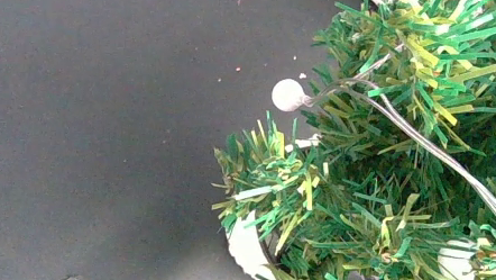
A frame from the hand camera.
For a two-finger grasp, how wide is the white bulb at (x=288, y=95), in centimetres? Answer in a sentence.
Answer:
The span of the white bulb at (x=288, y=95) from edge to edge is 1.5cm.
